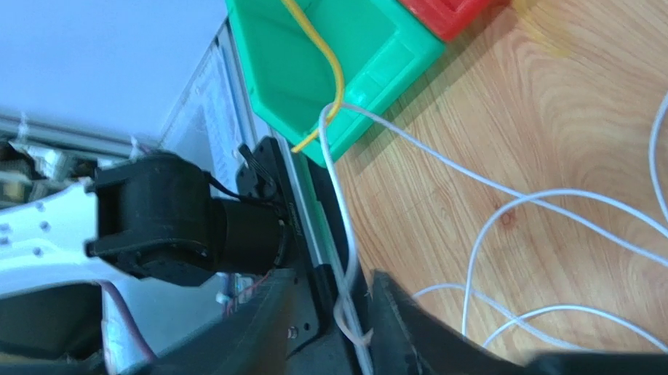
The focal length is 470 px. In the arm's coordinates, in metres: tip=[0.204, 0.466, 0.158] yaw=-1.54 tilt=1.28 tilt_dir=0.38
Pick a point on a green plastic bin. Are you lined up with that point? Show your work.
Green plastic bin: pixel (384, 46)
Spot straight below the gripper: (540, 300)
Gap right in the picture: about -0.054 m
Gap up in the picture: about 0.153 m
Picture right, in the arm's axes = (cos(yaw), sin(yaw)) = (cos(-1.54), sin(-1.54)) = (0.031, -1.000)
Picture up, in the arm's axes = (-sin(yaw), cos(yaw)) = (1.000, 0.031)
Move = gap right * picture right + gap up * picture up = -0.054 * (0.031, -1.000) + 0.153 * (1.000, 0.031) = (0.151, 0.059) m
Goal = tip + move = (0.204, 0.466) + (0.151, 0.059) = (0.355, 0.525) m
Length of the move = sqrt(0.151^2 + 0.059^2) = 0.162 m
Lined up (within 0.02 m)? 0.162 >= 0.02, so no
